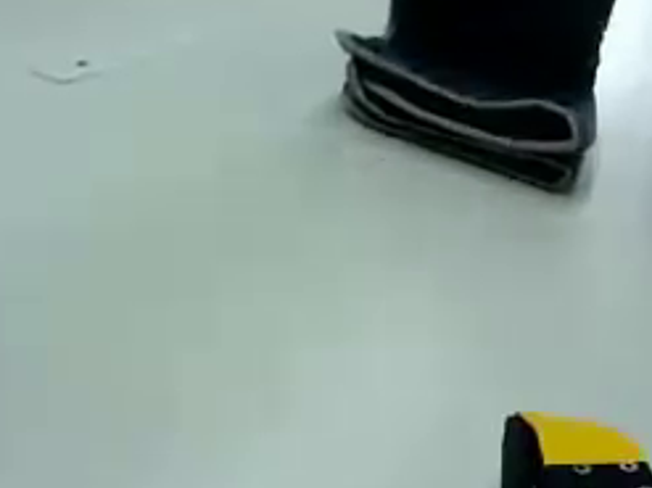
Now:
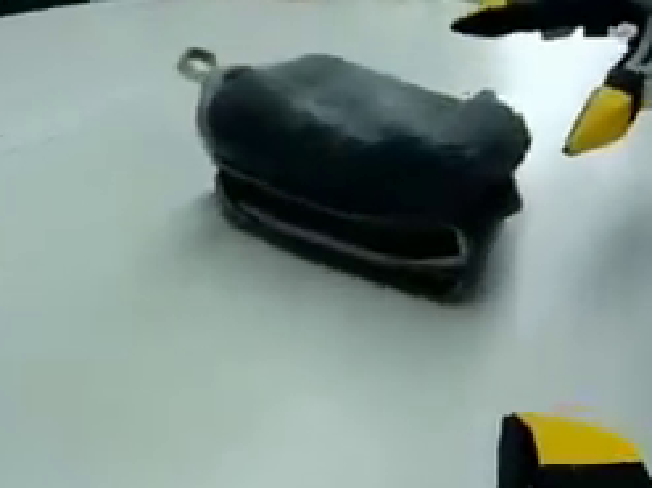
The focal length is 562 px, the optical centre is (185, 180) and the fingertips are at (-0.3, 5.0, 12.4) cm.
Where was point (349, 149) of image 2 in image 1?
[462, 38]
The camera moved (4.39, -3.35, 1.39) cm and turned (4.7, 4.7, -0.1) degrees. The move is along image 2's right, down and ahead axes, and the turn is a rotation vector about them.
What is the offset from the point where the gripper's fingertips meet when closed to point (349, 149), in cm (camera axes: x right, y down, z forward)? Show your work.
Same point in image 1: (462, 38)
Lens distortion: too large to triangulate
Depth by eye ≈ 25.1 cm
Right of the camera ≈ 7.6 cm
Down from the camera ≈ -1.5 cm
From the fingertips = (right, down, depth) − fingertips = (7.6, -1.5, 25.1) − (-0.3, 5.0, 12.4) = (7.9, -6.5, 12.7) cm
Is that point where the fingertips would close? no
